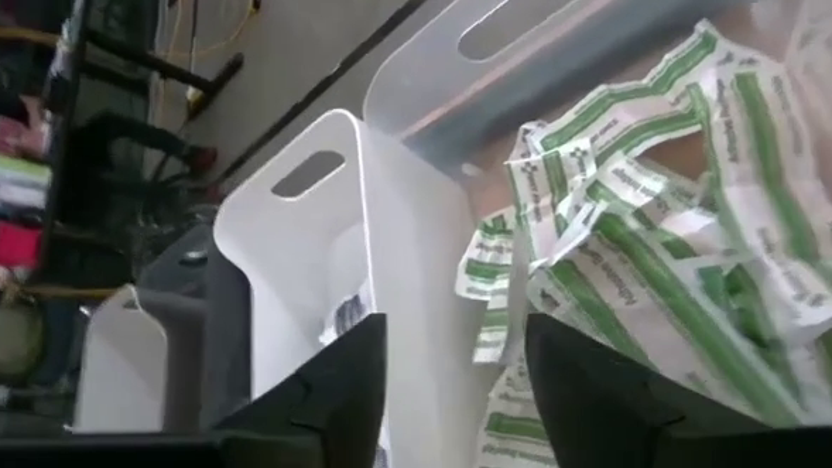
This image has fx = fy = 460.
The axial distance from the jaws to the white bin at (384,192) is 0.09 meters.
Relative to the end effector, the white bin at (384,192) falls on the left.
